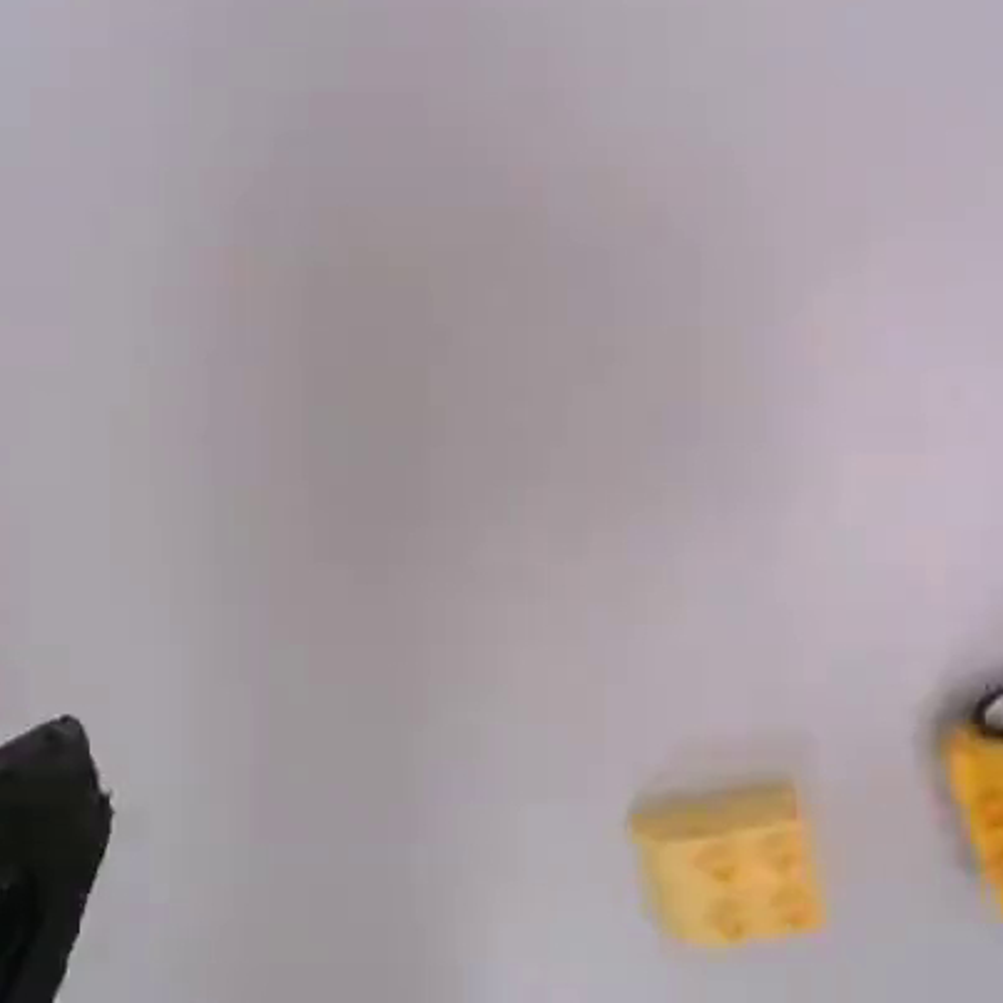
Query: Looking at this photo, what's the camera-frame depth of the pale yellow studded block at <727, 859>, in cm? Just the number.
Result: 26.2
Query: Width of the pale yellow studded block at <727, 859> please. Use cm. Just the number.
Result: 4.5
